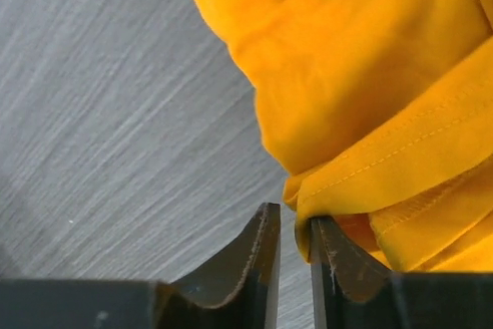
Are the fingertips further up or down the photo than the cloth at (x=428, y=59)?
down
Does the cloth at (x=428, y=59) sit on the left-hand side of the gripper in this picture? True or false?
false
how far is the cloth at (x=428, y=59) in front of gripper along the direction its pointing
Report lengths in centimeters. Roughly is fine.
4cm
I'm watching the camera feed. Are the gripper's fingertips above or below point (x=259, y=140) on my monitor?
below
